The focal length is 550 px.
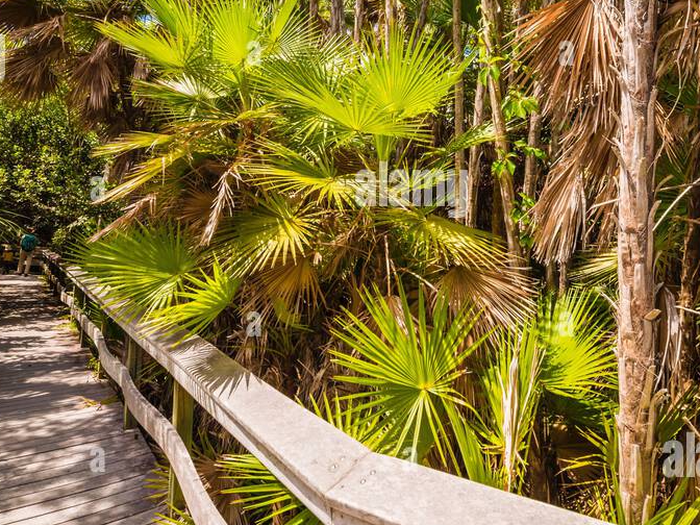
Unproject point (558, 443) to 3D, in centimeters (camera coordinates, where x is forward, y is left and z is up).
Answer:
(285, -112, -95)

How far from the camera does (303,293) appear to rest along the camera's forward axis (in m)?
3.11

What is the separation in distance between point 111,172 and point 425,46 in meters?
5.09

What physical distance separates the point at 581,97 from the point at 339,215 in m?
1.35

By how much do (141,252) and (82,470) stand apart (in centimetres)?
138

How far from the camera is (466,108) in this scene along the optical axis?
16.9 feet

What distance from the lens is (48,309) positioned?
36.8 ft

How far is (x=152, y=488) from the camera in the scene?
3320 mm

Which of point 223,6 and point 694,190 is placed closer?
point 694,190

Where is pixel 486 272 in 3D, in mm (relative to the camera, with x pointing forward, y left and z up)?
(2746, -715, -45)

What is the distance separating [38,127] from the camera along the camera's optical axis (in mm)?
13655

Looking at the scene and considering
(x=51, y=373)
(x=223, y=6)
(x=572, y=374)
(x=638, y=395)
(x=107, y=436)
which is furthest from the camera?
(x=51, y=373)

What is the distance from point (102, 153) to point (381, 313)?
228 centimetres

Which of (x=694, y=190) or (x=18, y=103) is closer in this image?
(x=694, y=190)

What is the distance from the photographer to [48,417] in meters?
4.63

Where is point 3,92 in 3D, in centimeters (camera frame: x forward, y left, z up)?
(696, 402, 204)

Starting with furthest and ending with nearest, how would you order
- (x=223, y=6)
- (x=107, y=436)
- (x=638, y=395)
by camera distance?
(x=107, y=436)
(x=223, y=6)
(x=638, y=395)

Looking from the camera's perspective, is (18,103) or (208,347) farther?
(18,103)

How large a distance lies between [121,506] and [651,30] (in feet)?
11.1

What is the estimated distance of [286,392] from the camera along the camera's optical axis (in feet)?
11.1

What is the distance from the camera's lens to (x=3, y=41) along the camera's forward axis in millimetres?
7038

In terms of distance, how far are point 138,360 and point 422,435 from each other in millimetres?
2623

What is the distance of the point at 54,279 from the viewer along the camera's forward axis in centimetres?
1176
